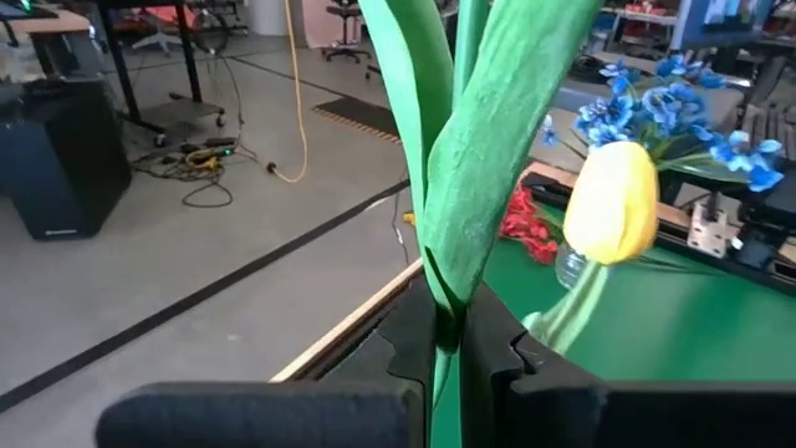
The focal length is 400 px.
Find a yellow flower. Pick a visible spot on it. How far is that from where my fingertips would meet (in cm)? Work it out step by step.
Where the fingertips would meet: pixel (438, 298), depth ≈ 11.0 cm
Yellow flower: pixel (612, 213), depth ≈ 15.0 cm
Forward = object depth - fingertip depth = 15.0 - 11.0 = 4.0 cm
Right of the fingertips ≈ 6.9 cm
Down from the fingertips ≈ -2.4 cm
Distance = √(forward² + right² + down²) = √(4.0² + 6.9² + (-2.4)²) = 8.3 cm
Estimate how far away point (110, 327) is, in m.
1.53
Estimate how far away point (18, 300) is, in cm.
160.4
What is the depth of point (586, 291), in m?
0.20
